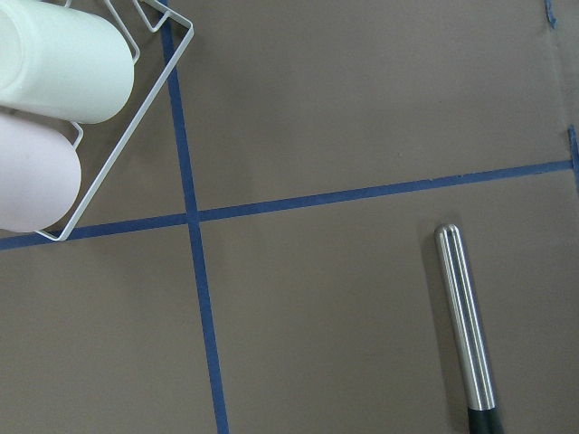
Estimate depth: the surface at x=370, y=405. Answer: Its depth is about 398 millimeters.
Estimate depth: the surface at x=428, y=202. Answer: Its depth is about 419 millimeters.
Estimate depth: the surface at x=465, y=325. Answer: Its depth is about 402 millimeters.
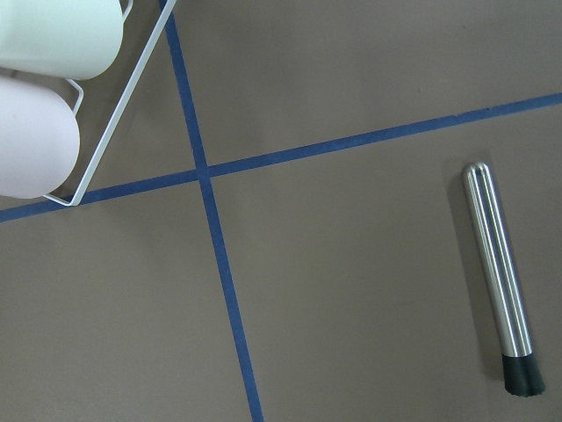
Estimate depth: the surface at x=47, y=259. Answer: Its depth is about 353 millimeters.
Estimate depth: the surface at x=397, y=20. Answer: Its depth is about 369 millimeters.
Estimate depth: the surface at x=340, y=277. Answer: Its depth is about 371 millimeters.
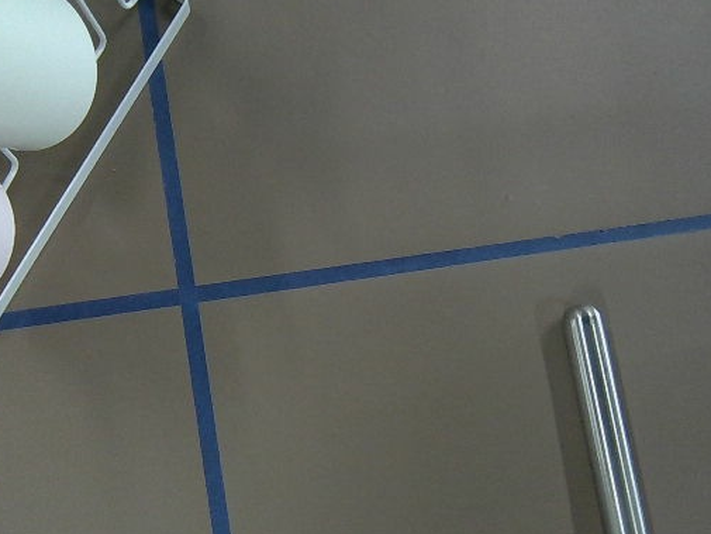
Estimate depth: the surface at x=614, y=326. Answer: Its depth is about 427 millimeters.
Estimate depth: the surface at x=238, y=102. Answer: Its depth is about 403 millimeters.
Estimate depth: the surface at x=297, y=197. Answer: Its depth is about 402 millimeters.
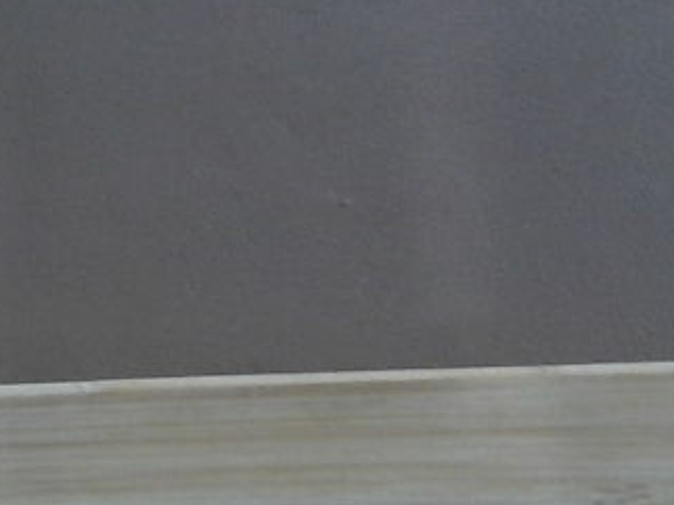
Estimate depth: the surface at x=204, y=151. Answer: Its depth is about 196 millimeters.
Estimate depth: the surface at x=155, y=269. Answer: Its depth is about 193 millimeters.
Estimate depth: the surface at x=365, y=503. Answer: Its depth is about 166 millimeters.
